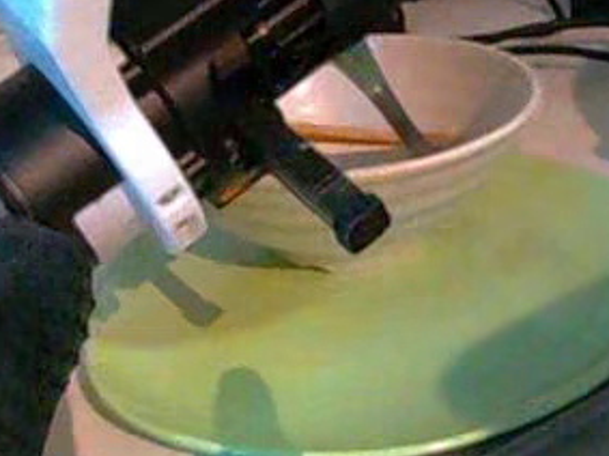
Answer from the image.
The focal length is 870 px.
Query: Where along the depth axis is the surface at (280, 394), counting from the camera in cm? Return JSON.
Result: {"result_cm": 29.2}
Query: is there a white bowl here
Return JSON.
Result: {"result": true}
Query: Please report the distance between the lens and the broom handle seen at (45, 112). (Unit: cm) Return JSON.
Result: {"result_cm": null}
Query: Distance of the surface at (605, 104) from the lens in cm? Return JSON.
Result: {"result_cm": 46.3}
